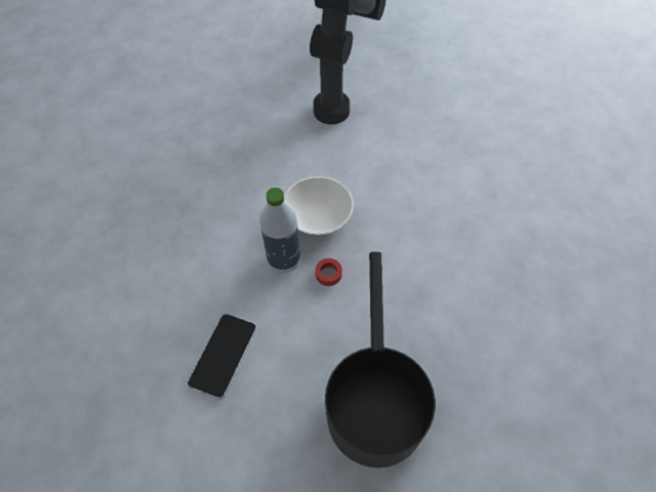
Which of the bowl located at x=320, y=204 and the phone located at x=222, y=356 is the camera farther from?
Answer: the bowl
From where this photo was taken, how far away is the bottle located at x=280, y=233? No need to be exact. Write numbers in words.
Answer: ninety-seven centimetres
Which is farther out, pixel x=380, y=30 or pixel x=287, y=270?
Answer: pixel x=380, y=30
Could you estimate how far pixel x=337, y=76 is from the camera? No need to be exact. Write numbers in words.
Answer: one hundred twenty centimetres
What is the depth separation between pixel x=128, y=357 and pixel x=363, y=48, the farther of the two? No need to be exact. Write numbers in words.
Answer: forty-five centimetres
